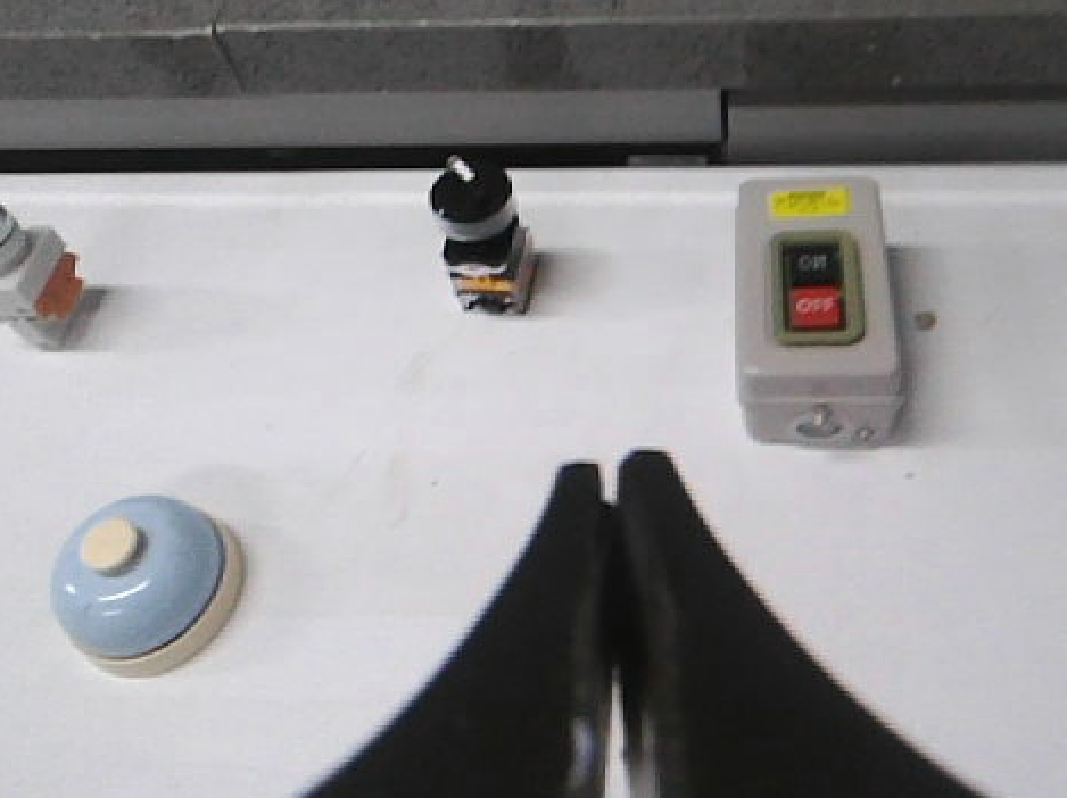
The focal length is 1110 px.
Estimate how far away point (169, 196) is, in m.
0.55
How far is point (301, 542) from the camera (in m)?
0.41
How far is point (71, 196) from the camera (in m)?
0.56
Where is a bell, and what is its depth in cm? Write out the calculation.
Location: (146, 578)
Opposite edges: (72, 536), (217, 633)
Span in pixels = sqrt((217 - 72)**2 + (633 - 536)**2) = 174 px
True span ~ 6.3 cm
Depth = focal length * true span / span in pixels = 1110 * 6.3 / 174 = 40.2 cm
